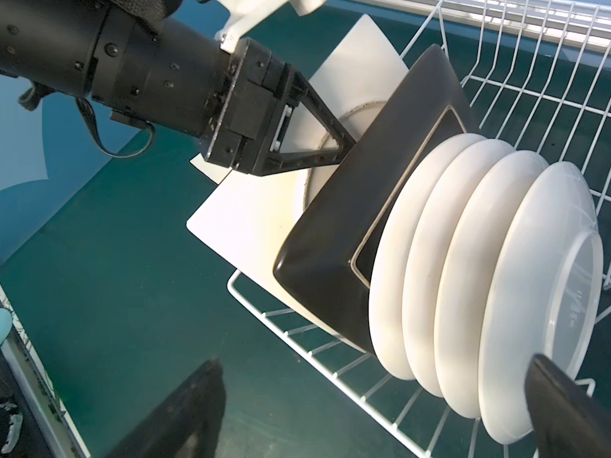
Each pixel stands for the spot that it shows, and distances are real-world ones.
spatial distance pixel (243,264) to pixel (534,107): 16 inches
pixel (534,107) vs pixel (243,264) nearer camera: Pixel (243,264)
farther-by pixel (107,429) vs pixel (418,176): 9 inches
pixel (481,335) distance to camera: 7 inches
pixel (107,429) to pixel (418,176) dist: 18 inches
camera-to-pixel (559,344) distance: 8 inches
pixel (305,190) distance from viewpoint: 10 inches
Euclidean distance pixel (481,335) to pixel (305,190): 6 inches
